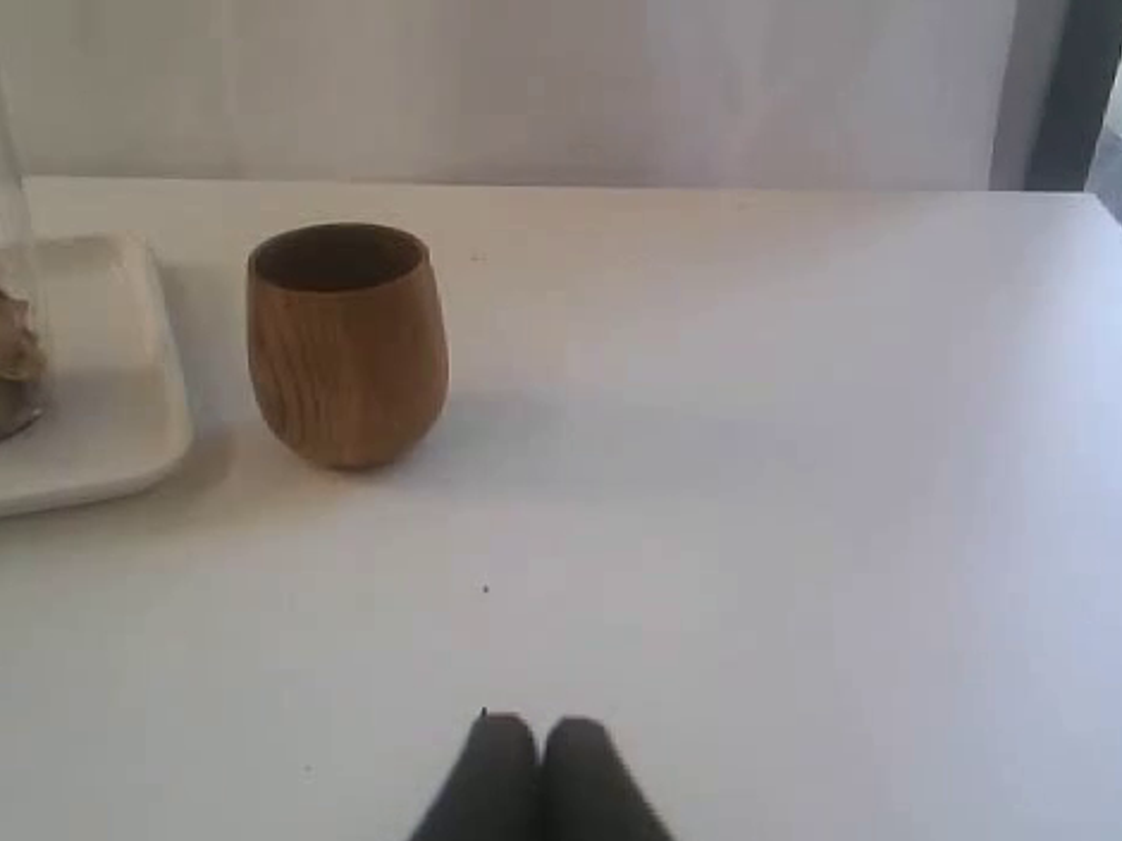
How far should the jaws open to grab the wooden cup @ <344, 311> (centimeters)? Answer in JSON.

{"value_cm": 7.3}

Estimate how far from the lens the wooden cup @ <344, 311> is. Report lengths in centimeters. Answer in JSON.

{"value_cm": 41.4}

